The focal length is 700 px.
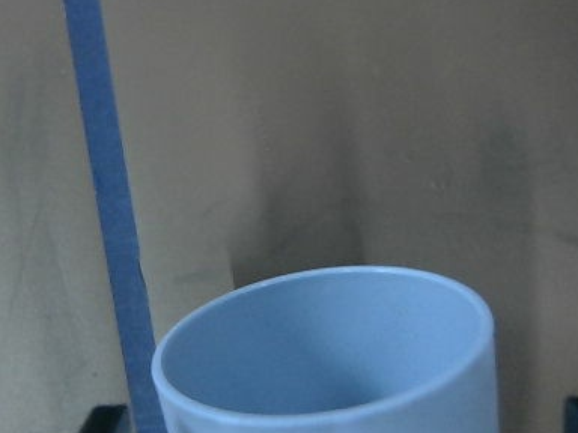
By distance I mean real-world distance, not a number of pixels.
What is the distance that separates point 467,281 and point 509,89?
57mm

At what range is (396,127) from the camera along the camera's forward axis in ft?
0.650

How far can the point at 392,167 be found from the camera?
200 millimetres

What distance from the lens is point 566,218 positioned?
0.203 m

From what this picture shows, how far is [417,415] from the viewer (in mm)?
140

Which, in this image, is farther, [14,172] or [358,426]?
[14,172]

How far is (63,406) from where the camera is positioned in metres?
0.211

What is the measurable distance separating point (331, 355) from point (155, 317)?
52 mm

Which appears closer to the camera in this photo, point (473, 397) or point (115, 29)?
point (473, 397)

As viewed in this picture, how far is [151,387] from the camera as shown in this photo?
0.691ft

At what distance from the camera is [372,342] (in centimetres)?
19.6

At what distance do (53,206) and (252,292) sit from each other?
6.2cm

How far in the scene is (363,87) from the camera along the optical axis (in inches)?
7.73

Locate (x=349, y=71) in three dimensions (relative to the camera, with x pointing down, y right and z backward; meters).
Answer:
(-0.041, 0.017, -0.195)

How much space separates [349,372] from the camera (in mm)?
198

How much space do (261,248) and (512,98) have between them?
84 mm

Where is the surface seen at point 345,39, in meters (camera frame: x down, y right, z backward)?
(-0.050, 0.016, -0.194)

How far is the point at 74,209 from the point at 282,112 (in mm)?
66

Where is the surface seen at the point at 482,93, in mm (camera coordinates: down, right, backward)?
(-35, 55, -197)

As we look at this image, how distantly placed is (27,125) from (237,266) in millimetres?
72

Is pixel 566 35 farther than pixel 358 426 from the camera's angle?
Yes
